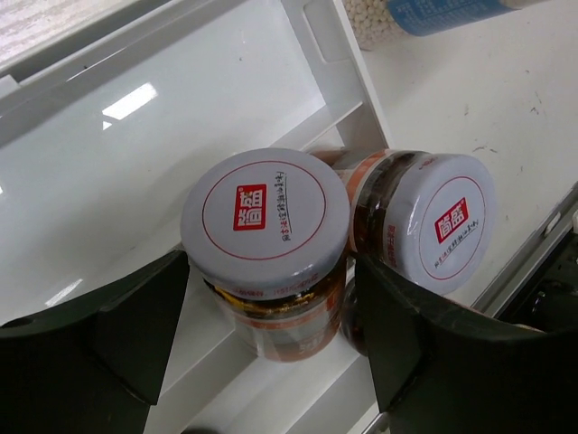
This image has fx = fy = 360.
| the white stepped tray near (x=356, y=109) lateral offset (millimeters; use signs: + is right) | +47 |
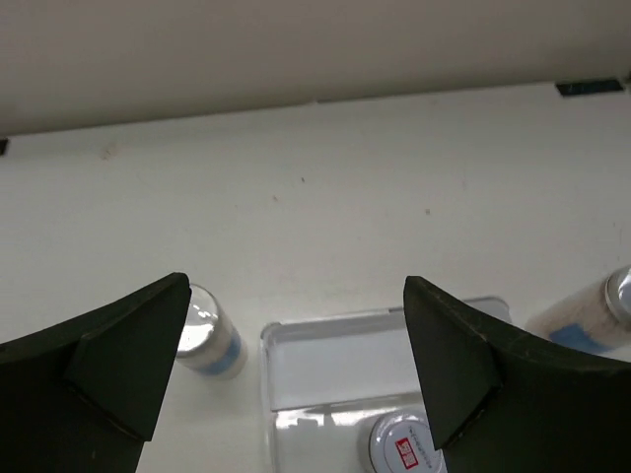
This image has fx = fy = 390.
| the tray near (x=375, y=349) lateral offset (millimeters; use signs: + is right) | +80 |
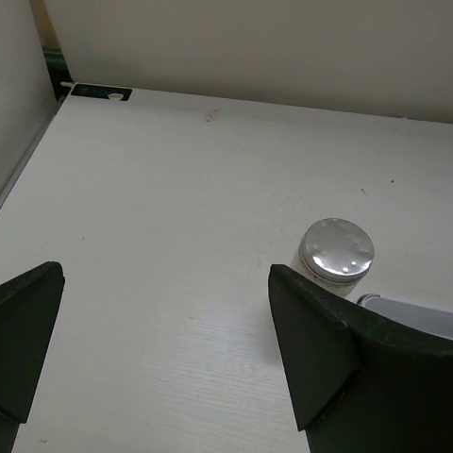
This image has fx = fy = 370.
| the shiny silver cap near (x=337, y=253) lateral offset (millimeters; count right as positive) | +137 |
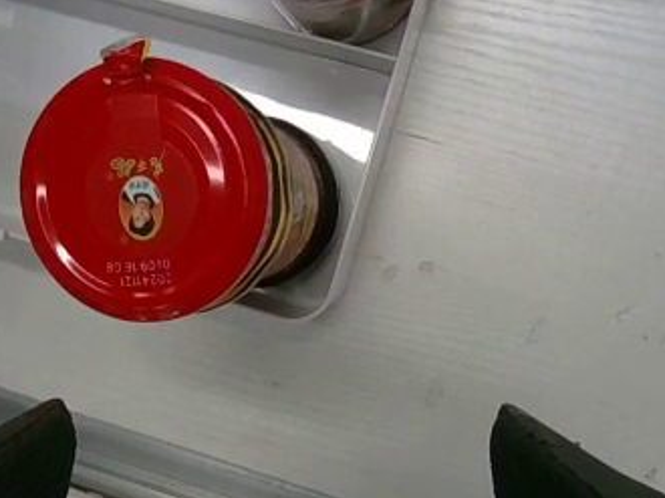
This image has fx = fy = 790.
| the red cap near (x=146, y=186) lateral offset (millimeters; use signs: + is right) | -34 |
